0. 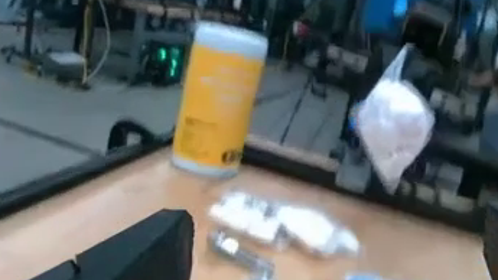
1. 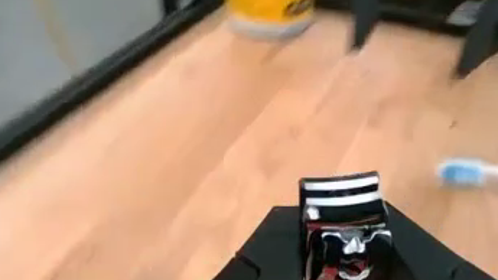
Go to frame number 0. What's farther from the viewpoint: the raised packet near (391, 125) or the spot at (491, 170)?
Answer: I'd go with the spot at (491, 170).
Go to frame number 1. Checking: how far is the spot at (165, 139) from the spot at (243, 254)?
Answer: About 35.7 cm, straight-line.
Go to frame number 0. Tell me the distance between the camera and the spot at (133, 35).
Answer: 494.8 cm or so.
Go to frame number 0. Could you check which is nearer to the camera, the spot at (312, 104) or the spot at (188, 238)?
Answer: The spot at (188, 238) is closer.
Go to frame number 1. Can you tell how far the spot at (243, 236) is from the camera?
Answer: Somewhere near 33.8 cm.
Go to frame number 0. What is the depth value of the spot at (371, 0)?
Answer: 121.8 cm or so.
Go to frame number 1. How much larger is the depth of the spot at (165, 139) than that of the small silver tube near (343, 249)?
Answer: That's about 34.2 cm.
